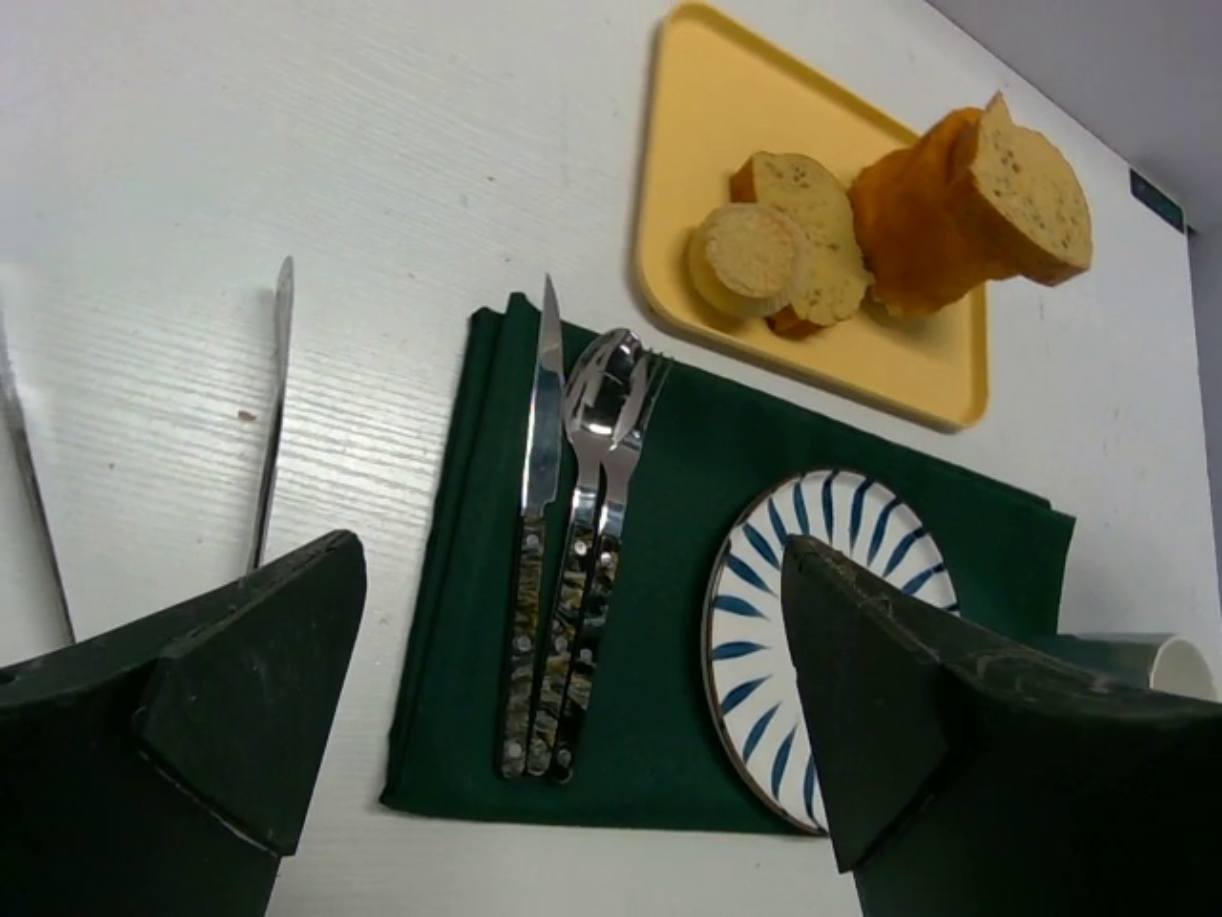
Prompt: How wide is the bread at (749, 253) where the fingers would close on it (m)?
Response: about 0.066 metres

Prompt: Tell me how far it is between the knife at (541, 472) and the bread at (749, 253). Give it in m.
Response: about 0.171 metres

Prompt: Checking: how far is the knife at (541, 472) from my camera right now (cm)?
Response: about 35.6 centimetres

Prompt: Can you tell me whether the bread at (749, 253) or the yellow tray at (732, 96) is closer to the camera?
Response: the bread

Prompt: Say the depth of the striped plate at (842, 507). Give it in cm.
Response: about 45.2 centimetres

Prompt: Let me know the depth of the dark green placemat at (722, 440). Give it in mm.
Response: about 415 millimetres

